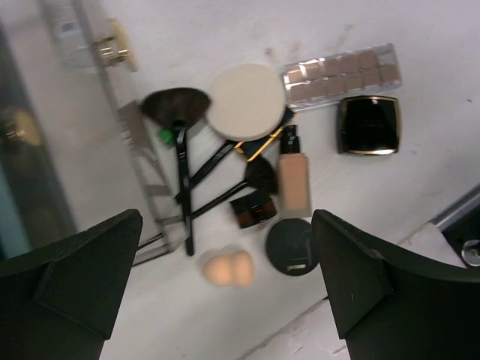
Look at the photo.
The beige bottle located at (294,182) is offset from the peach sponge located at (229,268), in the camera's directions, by 0.069 m to the right, 0.090 m up and 0.001 m forward.
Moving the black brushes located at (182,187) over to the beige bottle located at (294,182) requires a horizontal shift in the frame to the right.
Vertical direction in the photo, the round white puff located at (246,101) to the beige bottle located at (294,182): down.
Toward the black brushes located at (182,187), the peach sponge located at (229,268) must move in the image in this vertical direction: up.
